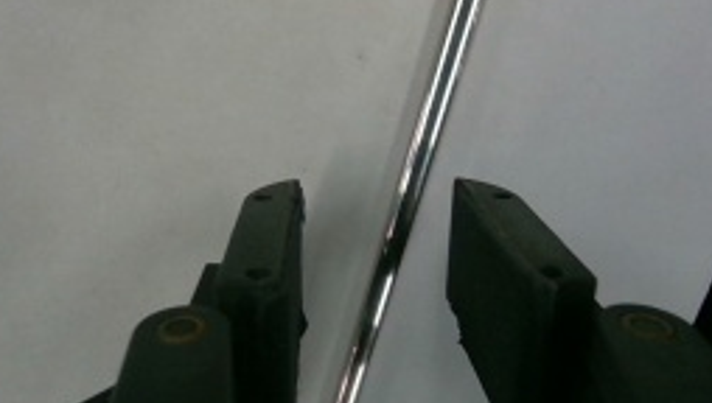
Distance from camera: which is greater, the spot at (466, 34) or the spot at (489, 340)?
the spot at (466, 34)
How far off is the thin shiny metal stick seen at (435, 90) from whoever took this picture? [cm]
12.7 cm
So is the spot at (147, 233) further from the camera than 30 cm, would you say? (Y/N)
N
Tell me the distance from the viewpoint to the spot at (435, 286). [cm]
12.9 cm
